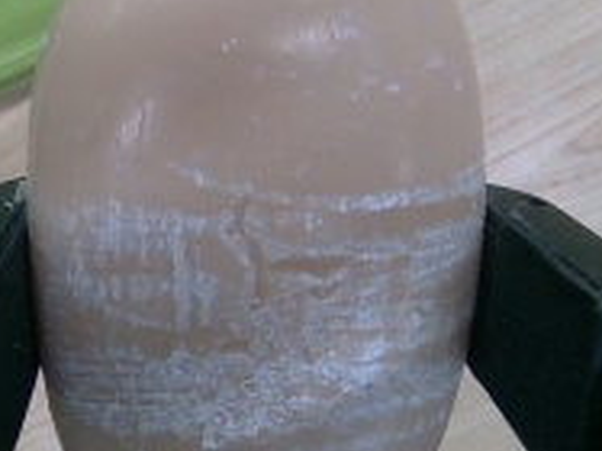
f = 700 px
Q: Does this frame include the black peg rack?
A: no
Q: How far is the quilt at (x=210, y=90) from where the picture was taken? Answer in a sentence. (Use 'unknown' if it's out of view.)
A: unknown
Q: Point to a tan soap bar, then give the depth in inches. (Use 'unknown' if it's out of view.)
A: (x=255, y=233), 2.6 inches
